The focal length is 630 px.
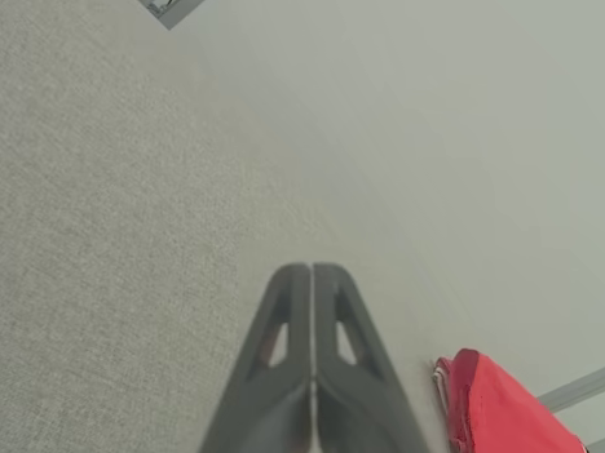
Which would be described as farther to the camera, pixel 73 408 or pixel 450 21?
pixel 450 21

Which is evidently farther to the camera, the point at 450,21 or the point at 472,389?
the point at 450,21

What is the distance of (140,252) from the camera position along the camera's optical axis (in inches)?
11.69

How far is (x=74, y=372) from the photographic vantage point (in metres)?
0.232

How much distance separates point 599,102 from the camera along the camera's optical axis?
2.466ft

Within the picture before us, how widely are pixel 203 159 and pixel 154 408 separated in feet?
0.606

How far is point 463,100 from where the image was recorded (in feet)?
2.484

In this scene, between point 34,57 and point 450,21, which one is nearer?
point 34,57

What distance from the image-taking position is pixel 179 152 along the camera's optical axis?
378 mm

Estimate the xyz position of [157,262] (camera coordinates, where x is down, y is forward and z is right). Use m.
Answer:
(0.018, 0.303, -0.070)

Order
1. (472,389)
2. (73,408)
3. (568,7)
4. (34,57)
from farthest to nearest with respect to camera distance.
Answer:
(568,7) > (472,389) > (34,57) > (73,408)

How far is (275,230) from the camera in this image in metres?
0.430

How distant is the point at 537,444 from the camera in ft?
1.729

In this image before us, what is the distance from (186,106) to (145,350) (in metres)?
0.205

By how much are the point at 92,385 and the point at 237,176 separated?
0.710 ft

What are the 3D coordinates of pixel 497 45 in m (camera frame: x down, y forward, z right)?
(-0.209, 0.724, 0.224)

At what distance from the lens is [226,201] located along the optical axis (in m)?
0.393

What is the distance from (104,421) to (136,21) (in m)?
0.298

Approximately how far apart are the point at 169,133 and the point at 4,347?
7.71 inches

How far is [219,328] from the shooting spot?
0.315 metres

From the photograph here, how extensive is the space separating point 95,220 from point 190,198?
82 mm

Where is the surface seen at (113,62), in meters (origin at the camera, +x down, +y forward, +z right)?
(-0.096, 0.373, -0.111)

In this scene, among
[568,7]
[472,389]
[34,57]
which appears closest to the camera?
[34,57]
